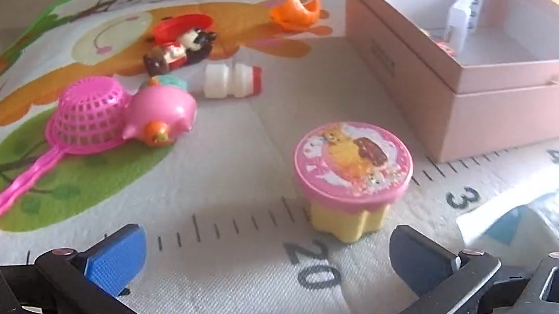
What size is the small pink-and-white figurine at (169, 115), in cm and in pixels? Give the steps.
Physical size ≈ 4.6 cm
Opposite edges: (127, 105), (194, 122)
Size in pixels = √((194 − 127)² + (122 − 105)²) = 69 px
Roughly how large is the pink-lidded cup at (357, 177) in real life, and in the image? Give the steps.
Physical size ≈ 5.7 cm
Opposite edges: (340, 122), (374, 231)
Size in pixels = √((374 − 340)² + (231 − 122)²) = 114 px
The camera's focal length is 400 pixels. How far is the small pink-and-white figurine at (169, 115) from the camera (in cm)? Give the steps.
Distance from the camera = focal length × physical size ÷ size in pixels = 400 × 4.6 ÷ 69 = 26.7 cm
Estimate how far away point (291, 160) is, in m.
0.244
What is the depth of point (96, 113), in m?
0.255
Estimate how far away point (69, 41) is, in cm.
43.1
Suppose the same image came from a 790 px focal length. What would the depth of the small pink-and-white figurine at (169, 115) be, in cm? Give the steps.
Distance from the camera = focal length × physical size ÷ size in pixels = 790 × 4.6 ÷ 69 = 52.7 cm
